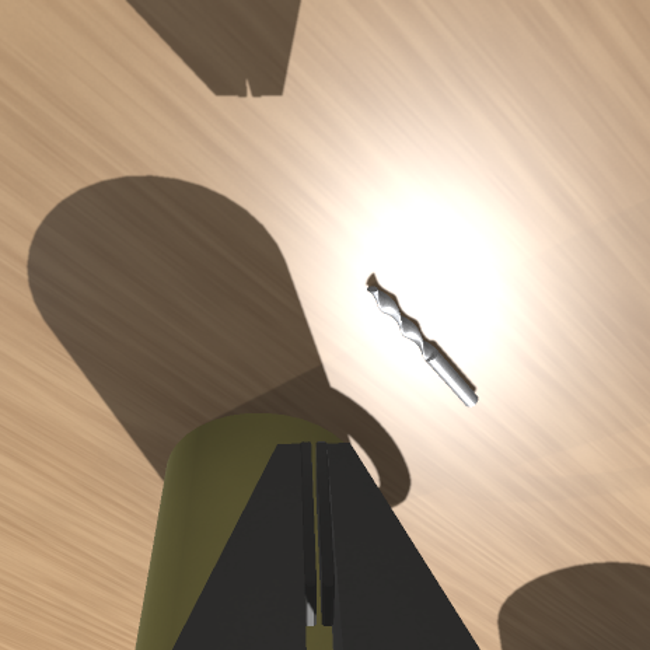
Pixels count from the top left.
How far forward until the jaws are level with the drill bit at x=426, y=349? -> approximately 0.062 meters
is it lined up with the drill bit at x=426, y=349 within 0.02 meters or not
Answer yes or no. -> no
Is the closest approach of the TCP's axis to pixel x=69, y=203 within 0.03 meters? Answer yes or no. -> no
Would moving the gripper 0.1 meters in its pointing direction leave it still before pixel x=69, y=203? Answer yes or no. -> no
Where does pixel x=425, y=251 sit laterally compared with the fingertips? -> 0.031 meters to the right
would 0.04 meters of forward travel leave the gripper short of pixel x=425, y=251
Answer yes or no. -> yes
